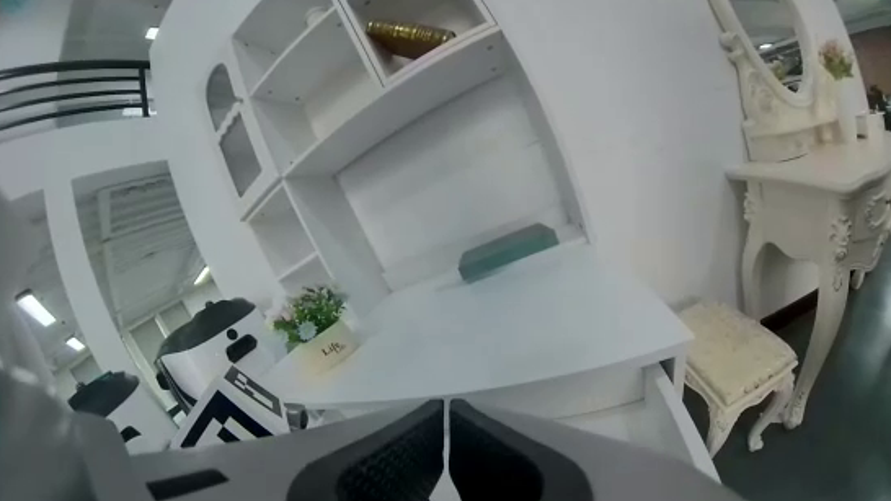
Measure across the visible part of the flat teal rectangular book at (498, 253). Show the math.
Physical size ≈ 24.9 cm
Opposite edges: (459, 271), (553, 230)
Apparent size = sqrt((553 - 459)^2 + (271 - 230)^2) = 103 px
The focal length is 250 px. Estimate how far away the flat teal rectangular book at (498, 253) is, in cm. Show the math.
Depth = focal length * physical size / apparent size = 250 * 24.9 / 103 = 60.4 cm
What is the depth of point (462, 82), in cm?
56.3
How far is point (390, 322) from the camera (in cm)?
61.8
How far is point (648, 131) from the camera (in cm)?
54.3
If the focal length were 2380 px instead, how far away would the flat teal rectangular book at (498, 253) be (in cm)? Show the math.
Depth = focal length * physical size / apparent size = 2380 * 24.9 / 103 = 575.4 cm
